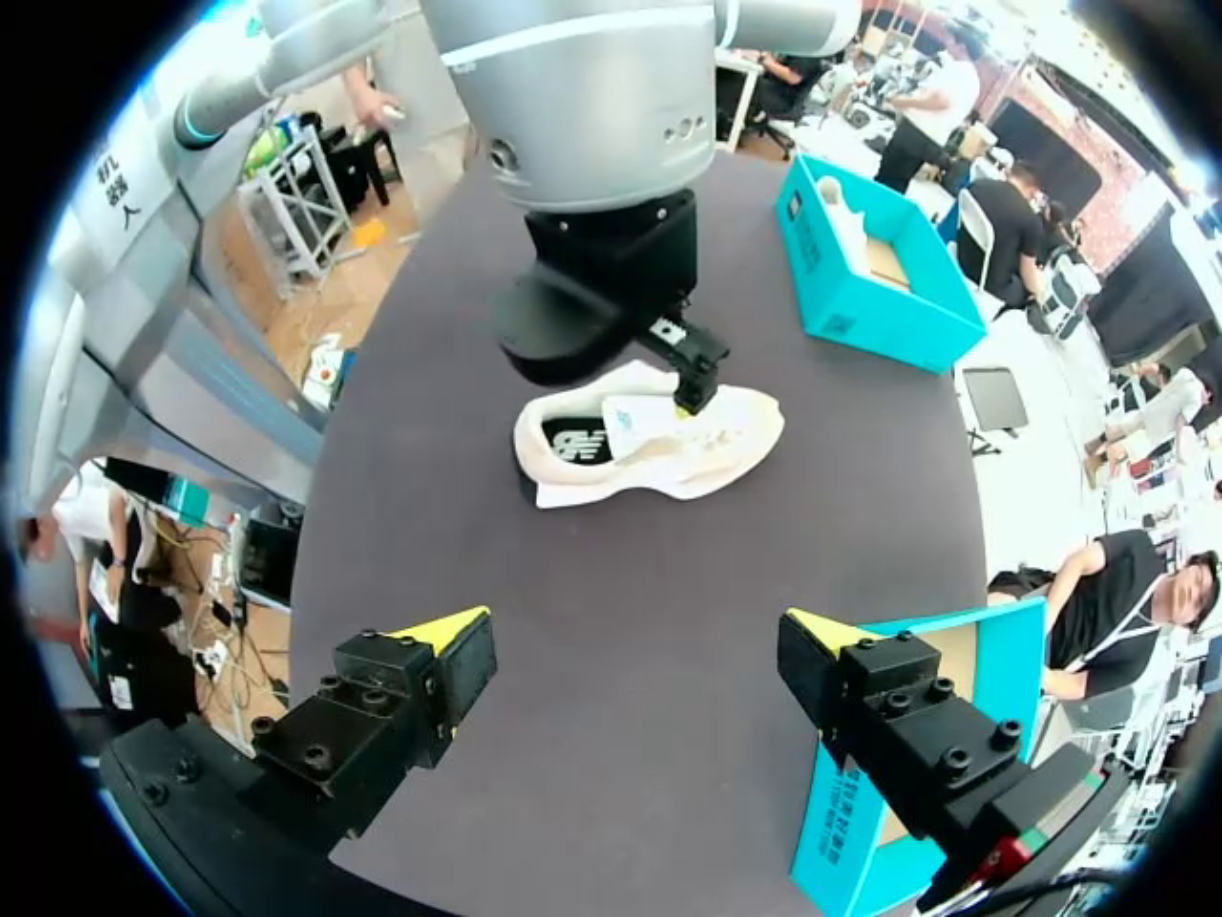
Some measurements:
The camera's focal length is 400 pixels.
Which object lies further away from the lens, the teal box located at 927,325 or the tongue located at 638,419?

teal box

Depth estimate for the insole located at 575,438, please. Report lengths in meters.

0.399

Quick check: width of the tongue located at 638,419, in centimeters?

6.5

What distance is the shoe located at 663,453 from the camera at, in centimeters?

37.3

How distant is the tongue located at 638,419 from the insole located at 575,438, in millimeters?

71

